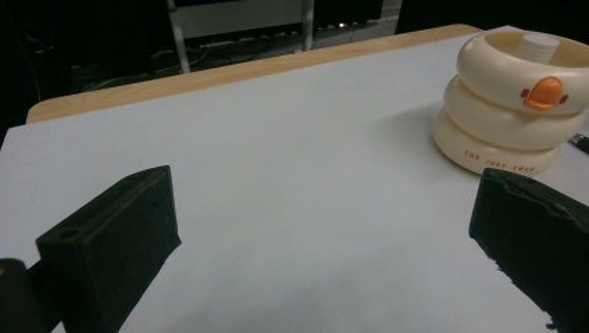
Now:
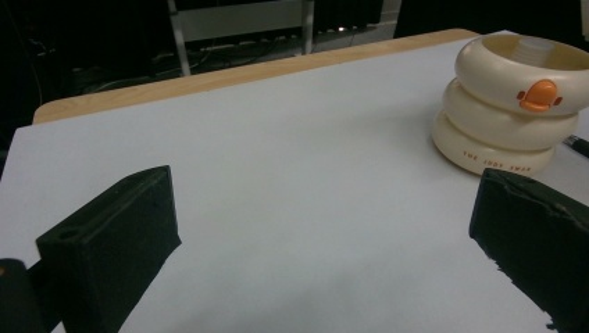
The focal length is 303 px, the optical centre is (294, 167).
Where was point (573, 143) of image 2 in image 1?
[577, 142]
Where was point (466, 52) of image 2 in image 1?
[468, 48]
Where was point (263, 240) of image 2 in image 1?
[259, 243]
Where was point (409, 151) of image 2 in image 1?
[409, 151]
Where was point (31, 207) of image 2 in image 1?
[22, 209]
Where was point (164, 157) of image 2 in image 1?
[161, 157]
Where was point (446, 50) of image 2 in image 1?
[448, 46]
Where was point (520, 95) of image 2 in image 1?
[524, 93]
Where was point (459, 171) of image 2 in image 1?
[460, 171]
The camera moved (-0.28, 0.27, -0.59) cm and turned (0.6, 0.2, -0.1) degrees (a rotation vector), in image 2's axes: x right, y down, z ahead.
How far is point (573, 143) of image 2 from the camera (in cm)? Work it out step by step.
In image 1: (577, 142)
Lens distortion: small
With the camera's turn undone = (577, 142) rotated by (-0.6, -0.2, 0.1) degrees = (575, 146)
Shift in y = 146 - 143 = 3 px, too small to triangulate
Depth by eye ≈ 30.5 cm
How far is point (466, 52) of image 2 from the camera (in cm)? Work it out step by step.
In image 1: (468, 48)
Lens distortion: small
With the camera's turn undone = (468, 48) rotated by (-0.6, -0.2, 0.1) degrees = (466, 52)
Shift in x = 466 - 466 = 0 px, too small to triangulate
Depth by eye ≈ 24.5 cm
